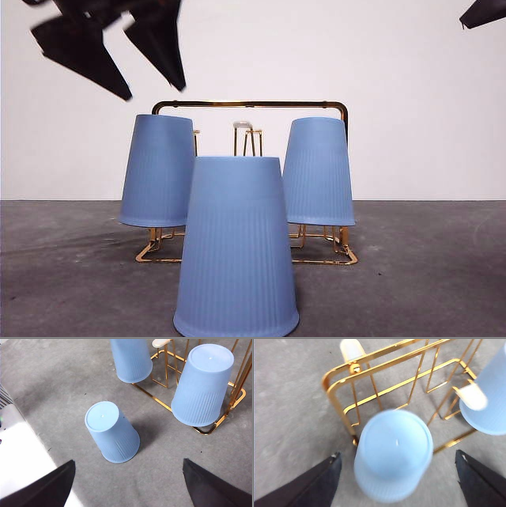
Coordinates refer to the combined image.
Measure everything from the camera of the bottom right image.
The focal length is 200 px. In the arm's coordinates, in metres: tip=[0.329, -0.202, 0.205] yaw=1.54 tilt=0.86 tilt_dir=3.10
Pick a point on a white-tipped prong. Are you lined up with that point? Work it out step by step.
White-tipped prong: pixel (471, 397)
Going straight down, the gripper lands at: (400, 467)
Error right in the picture: about 0.063 m
Error up in the picture: about 0.061 m
Picture right, in the arm's axes = (cos(yaw), sin(yaw)) = (cos(1.54), sin(1.54)) = (0.031, 1.000)
Picture up, in the arm's axes = (-sin(yaw), cos(yaw)) = (-1.000, 0.031)
Move = error right * picture right + error up * picture up = 0.063 * (0.031, 1.000) + 0.061 * (-1.000, 0.031) = (-0.059, 0.065) m
Target = tip + move = (0.329, -0.202) + (-0.059, 0.065) = (0.270, -0.137) m
Length of the move = sqrt((-0.059)^2 + 0.065^2) = 0.088 m
Lined up (within 0.02 m)? 0.088 >= 0.02, so no
